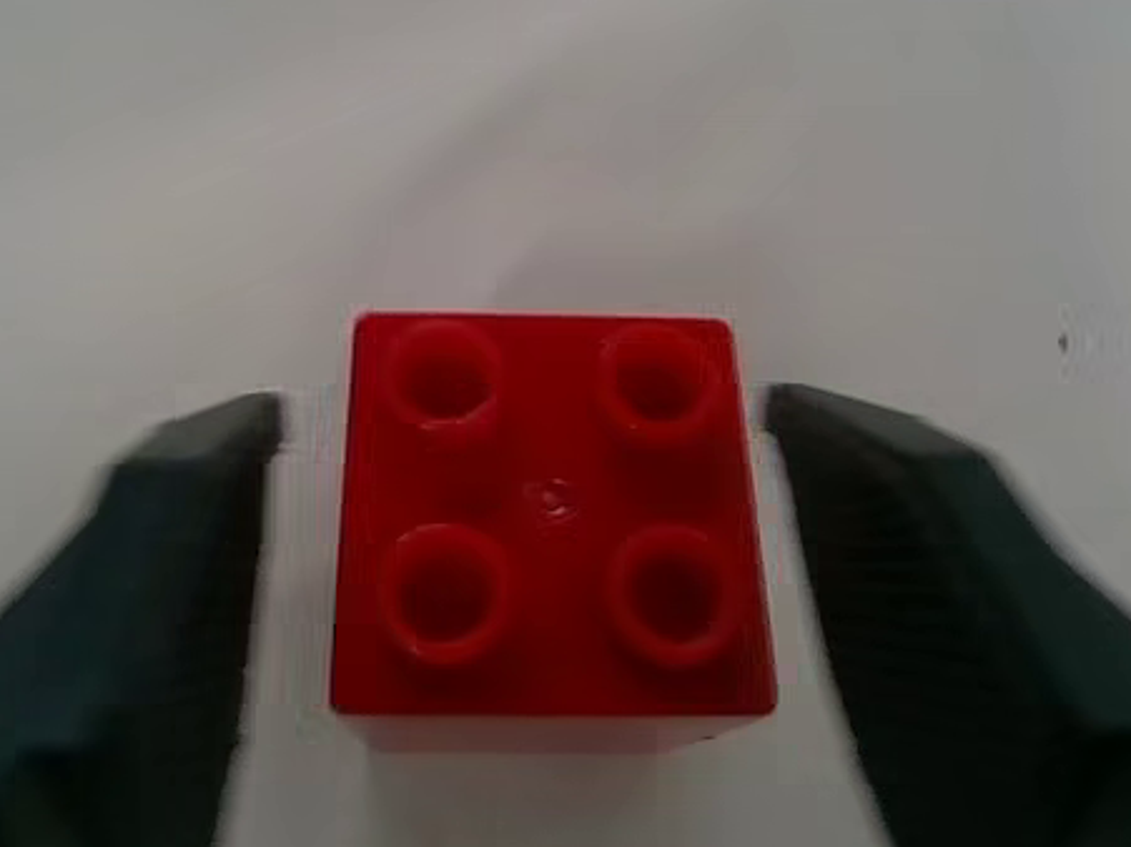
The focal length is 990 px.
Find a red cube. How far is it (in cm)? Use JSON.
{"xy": [555, 517], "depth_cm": 8.7}
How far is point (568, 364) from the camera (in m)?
0.09
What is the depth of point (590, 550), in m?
0.09
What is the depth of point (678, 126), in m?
0.14
